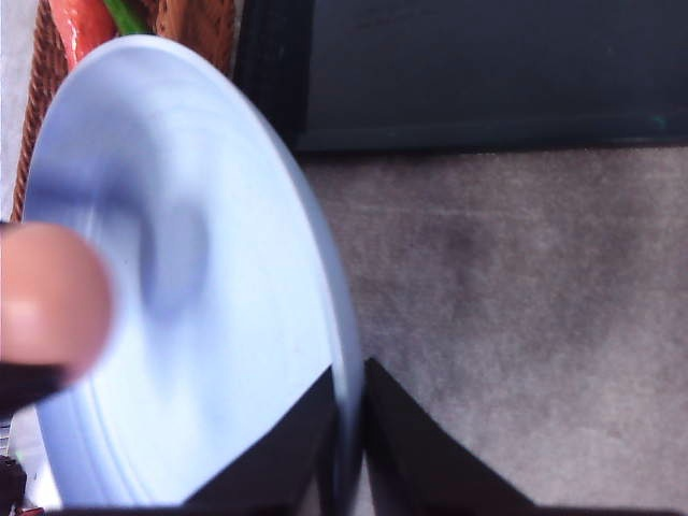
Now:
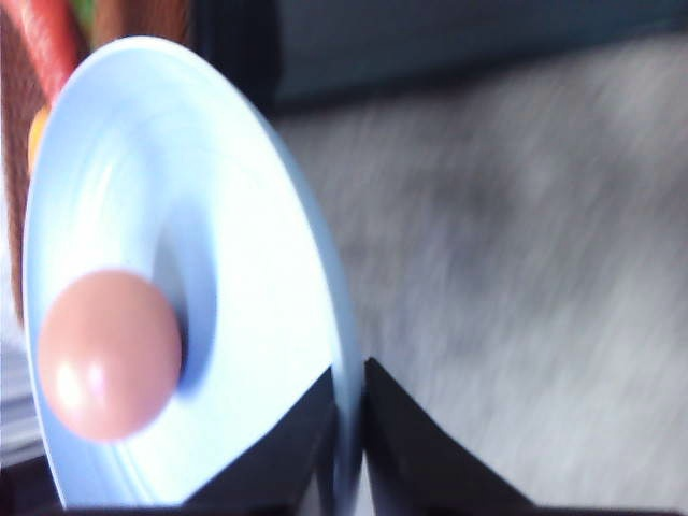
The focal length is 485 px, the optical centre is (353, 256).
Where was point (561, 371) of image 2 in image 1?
[555, 410]
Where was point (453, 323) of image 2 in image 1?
[459, 358]
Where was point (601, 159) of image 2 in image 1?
[605, 230]
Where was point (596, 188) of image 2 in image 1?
[599, 253]
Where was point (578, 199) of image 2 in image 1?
[583, 261]
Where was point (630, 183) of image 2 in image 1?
[628, 252]
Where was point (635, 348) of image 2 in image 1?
[623, 393]
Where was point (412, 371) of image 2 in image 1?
hidden
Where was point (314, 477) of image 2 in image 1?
on the gripper
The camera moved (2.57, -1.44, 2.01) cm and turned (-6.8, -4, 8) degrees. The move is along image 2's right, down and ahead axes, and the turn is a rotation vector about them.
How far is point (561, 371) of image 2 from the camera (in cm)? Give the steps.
Match in image 1: (555, 410)
Lens distortion: small
Without the rotation = (555, 410) rotated by (6.8, 4, -8) degrees = (606, 321)
Shift in y = 321 − 371 = -50 px
Pixels from centre = 321 − 256 = 65 px
Depth = (focal length × move down − pixels from centre × move ahead) ÷ shift = (485 × (-1.44) − 65 × 2.01) ÷ (-50) = (-698.4 − 130.65) ÷ (-50) = -829.05 ÷ (-50) = 16.6 cm
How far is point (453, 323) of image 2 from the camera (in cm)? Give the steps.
Match in image 1: (459, 358)
Lens distortion: small
Without the rotation = (459, 358) rotated by (6.8, 4, -8) degrees = (502, 283)
Shift in x = 502 − 453 = 49 px
Pixels from centre = 502 − 353 = 149 px
Depth = (focal length × move right − pixels from centre × move ahead) ÷ shift = (485 × 2.57 − 149 × 2.01) ÷ 49 = (1246.45 − 299.49) ÷ 49 = 946.96 ÷ 49 = 19.3 cm
